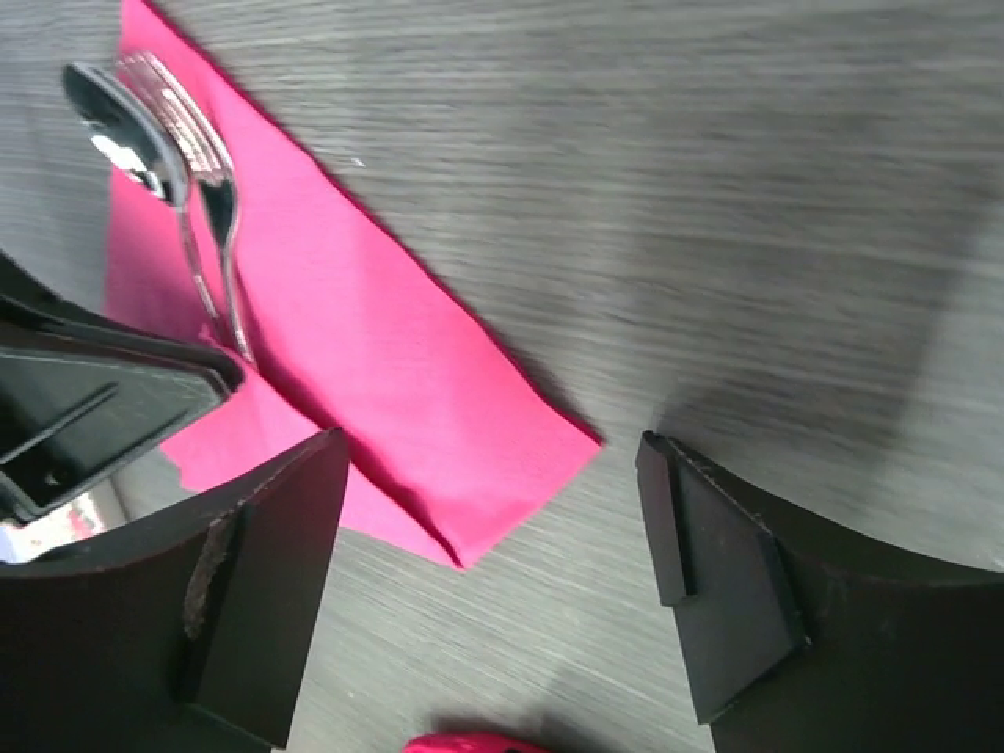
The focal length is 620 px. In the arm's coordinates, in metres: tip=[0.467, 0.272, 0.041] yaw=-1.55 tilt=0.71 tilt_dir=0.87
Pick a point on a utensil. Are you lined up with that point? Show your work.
Utensil: at (130, 137)
Going straight down, the gripper lands at: (541, 411)
Offset right in the picture ≈ -0.148 m
Offset up in the picture ≈ 0.066 m
Picture right, in the arm's axes = (cos(yaw), sin(yaw)) = (cos(-1.55), sin(-1.55)) = (0.021, -1.000)
Picture up, in the arm's axes = (-sin(yaw), cos(yaw)) = (1.000, 0.021)
Move = offset right × picture right + offset up × picture up = -0.148 × (0.021, -1.000) + 0.066 × (1.000, 0.021) = (0.063, 0.149) m
Target = tip + move = (0.467, 0.272) + (0.063, 0.149) = (0.530, 0.421) m
Distance to move = √(0.063² + 0.149²) = 0.162 m
Lined up (within 0.02 m)? 0.162 ≥ 0.02, so no
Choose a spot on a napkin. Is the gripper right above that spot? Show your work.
Napkin: at (367, 349)
Going straight down, the gripper lands at: (541, 411)
Offset right in the picture ≈ -0.063 m
Offset up in the picture ≈ 0.004 m
Picture right, in the arm's axes = (cos(yaw), sin(yaw)) = (cos(-1.55), sin(-1.55)) = (0.021, -1.000)
Picture up, in the arm's axes = (-sin(yaw), cos(yaw)) = (1.000, 0.021)
Move = offset right × picture right + offset up × picture up = -0.063 × (0.021, -1.000) + 0.004 × (1.000, 0.021) = (0.003, 0.063) m
Target = tip + move = (0.467, 0.272) + (0.003, 0.063) = (0.470, 0.335) m
Distance to move = √(0.003² + 0.063²) = 0.063 m
Lined up (within 0.02 m)? 0.063 ≥ 0.02, so no
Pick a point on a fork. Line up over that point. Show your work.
Fork: at (148, 77)
Going straight down, the gripper lands at: (541, 411)
Offset right in the picture ≈ -0.137 m
Offset up in the picture ≈ 0.084 m
Picture right, in the arm's axes = (cos(yaw), sin(yaw)) = (cos(-1.55), sin(-1.55)) = (0.021, -1.000)
Picture up, in the arm's axes = (-sin(yaw), cos(yaw)) = (1.000, 0.021)
Move = offset right × picture right + offset up × picture up = -0.137 × (0.021, -1.000) + 0.084 × (1.000, 0.021) = (0.081, 0.139) m
Target = tip + move = (0.467, 0.272) + (0.081, 0.139) = (0.548, 0.411) m
Distance to move = √(0.081² + 0.139²) = 0.161 m
Already lined up (within 0.02 m)? 0.161 ≥ 0.02, so no
